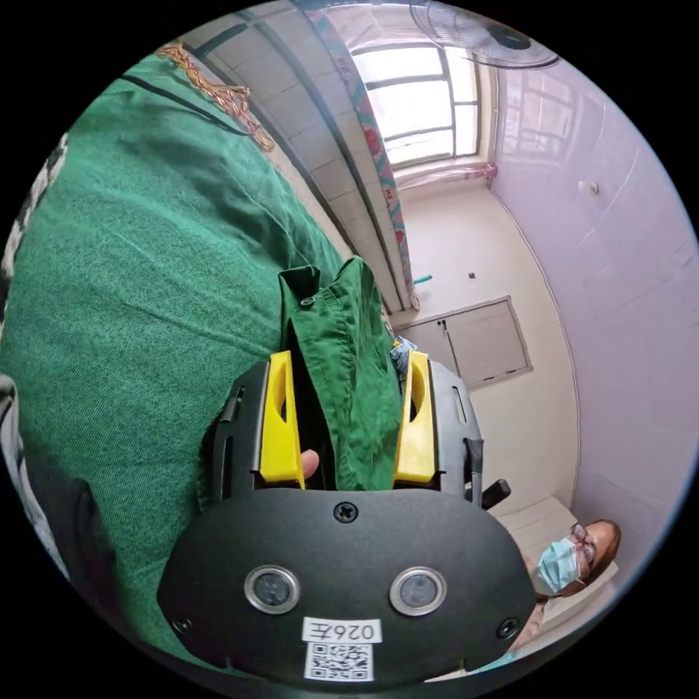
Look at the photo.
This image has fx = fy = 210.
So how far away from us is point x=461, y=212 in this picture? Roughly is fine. 341 centimeters
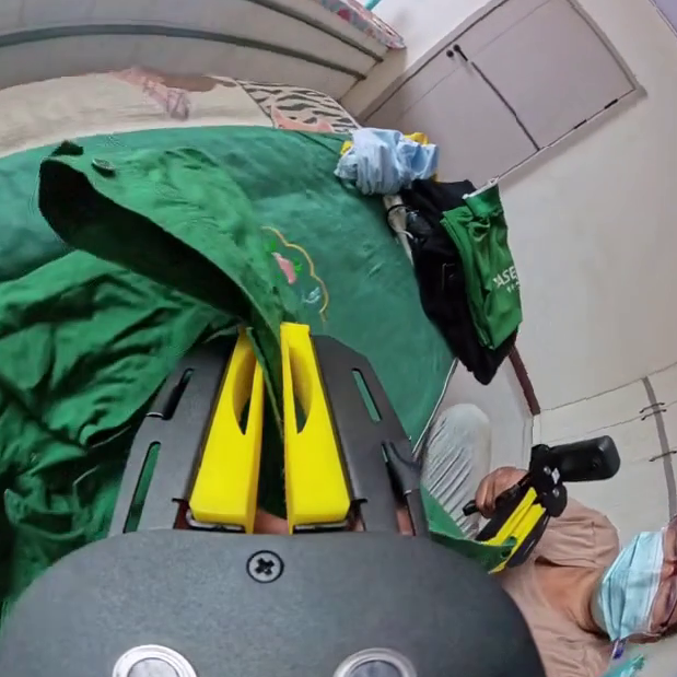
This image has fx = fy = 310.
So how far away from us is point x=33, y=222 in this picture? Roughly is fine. 29 centimeters
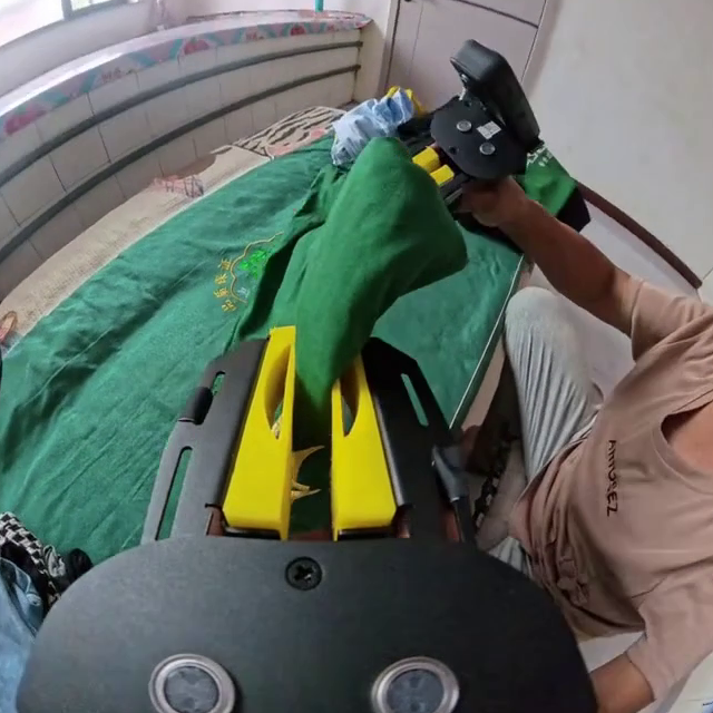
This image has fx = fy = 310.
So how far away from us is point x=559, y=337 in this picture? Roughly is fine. 68 centimeters
